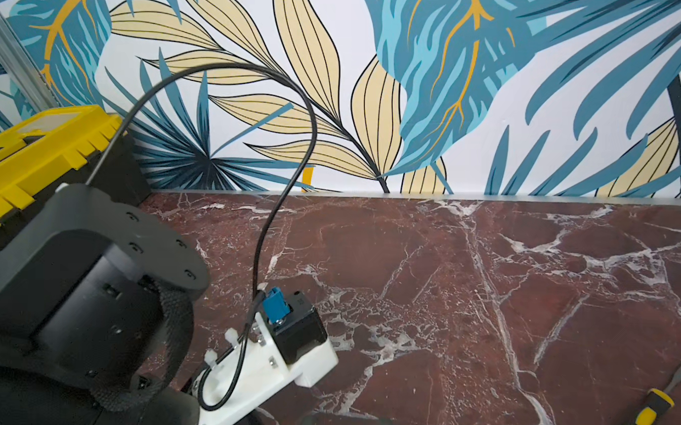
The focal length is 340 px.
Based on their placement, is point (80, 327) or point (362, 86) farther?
point (362, 86)

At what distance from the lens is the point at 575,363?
1.076 ft

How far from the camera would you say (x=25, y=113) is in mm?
684

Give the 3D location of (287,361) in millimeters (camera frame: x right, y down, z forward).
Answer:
(-33, 85, 203)

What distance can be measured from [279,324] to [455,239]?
1.129 ft

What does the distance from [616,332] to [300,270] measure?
0.377 m

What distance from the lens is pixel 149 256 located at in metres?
0.150

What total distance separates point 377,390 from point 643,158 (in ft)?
1.576

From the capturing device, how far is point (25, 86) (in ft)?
2.216

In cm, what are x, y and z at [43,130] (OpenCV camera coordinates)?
(-49.7, -12.7, 58.5)

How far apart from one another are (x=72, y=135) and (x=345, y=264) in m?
0.493

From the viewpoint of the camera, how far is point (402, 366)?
0.355m

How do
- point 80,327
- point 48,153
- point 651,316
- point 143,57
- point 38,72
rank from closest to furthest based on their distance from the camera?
point 80,327
point 651,316
point 48,153
point 143,57
point 38,72

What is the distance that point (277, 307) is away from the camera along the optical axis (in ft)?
0.679

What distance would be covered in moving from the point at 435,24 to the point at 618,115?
27.1 cm

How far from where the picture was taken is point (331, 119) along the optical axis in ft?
1.899

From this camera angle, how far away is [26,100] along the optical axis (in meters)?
0.687

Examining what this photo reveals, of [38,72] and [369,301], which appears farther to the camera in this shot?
[38,72]

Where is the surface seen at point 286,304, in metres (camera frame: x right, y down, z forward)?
(-0.035, 0.055, 0.214)

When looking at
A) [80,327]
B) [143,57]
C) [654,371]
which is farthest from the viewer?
[143,57]

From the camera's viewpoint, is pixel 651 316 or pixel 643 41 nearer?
pixel 651 316

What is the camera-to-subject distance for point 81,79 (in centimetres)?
66.5

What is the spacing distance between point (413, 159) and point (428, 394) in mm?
357
